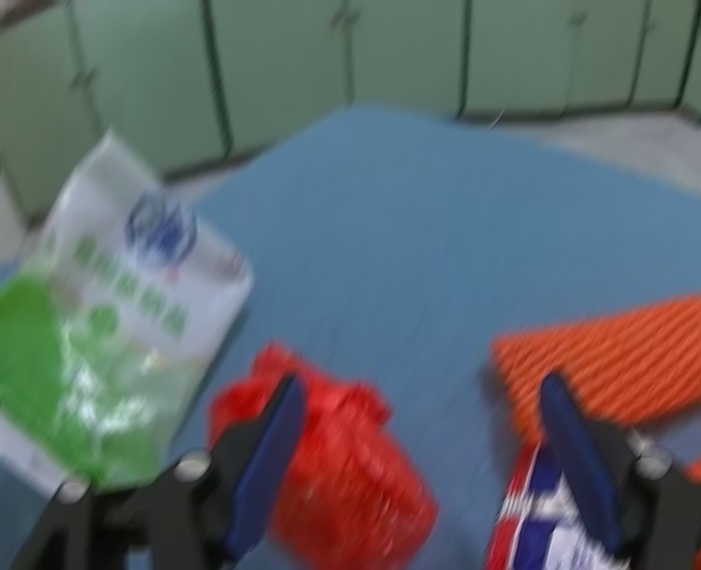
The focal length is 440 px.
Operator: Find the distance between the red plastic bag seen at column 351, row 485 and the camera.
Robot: About 12.8 cm.
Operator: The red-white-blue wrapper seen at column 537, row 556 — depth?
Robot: About 12.6 cm.
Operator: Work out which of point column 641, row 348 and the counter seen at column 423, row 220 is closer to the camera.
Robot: Point column 641, row 348.
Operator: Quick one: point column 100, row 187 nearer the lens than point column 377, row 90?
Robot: Yes.
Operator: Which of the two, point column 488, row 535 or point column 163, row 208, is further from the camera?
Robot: Point column 163, row 208.
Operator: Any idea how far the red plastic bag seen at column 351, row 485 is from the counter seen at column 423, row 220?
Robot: About 20.7 cm.
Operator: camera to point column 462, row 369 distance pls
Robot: About 20.7 cm.
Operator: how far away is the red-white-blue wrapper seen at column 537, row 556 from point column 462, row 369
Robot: About 10.0 cm.
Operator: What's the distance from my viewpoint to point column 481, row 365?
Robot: About 20.7 cm.
